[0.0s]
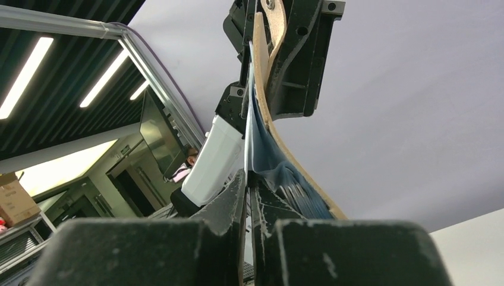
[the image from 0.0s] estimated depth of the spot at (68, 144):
150.6 inches
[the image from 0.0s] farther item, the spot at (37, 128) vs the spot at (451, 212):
The spot at (37, 128)
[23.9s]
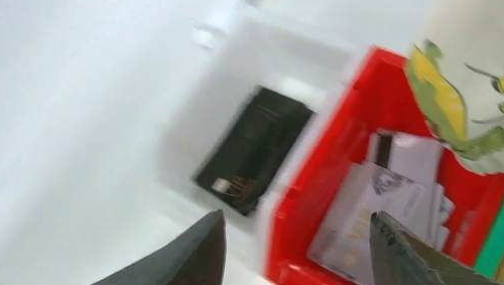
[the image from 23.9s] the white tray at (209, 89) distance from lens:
14.3 inches
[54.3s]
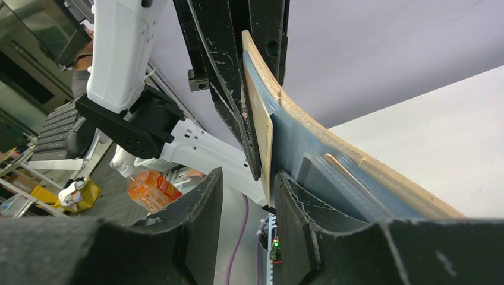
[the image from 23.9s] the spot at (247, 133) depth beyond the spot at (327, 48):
2.2 inches
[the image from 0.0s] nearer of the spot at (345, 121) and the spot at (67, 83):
The spot at (345, 121)
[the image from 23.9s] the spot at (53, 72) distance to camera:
20.7 inches
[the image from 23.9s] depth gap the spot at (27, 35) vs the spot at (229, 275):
8.5 inches
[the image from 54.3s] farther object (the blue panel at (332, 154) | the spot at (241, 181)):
The spot at (241, 181)
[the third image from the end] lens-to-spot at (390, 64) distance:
22.2 inches
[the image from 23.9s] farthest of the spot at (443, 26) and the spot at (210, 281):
The spot at (443, 26)
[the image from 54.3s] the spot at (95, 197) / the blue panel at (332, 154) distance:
145.6 inches
